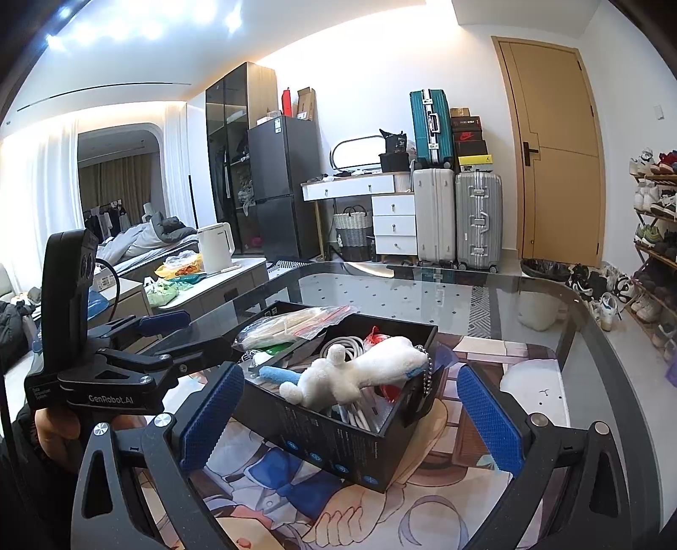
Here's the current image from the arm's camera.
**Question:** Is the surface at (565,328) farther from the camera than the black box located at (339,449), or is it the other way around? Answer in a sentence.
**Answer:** The farther one is the surface at (565,328).

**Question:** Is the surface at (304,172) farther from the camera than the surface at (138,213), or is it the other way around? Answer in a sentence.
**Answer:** The farther one is the surface at (138,213).

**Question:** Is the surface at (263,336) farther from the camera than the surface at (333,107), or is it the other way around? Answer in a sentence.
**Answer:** The farther one is the surface at (333,107).

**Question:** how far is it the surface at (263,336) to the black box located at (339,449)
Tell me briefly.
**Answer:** Estimated: 0.12 meters.

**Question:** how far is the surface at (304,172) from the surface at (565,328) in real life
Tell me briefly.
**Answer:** About 2.41 meters, straight-line.

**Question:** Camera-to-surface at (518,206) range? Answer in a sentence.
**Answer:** It's 1.81 meters away.

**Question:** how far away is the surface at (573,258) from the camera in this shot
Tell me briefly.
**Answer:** Approximately 1.69 meters.

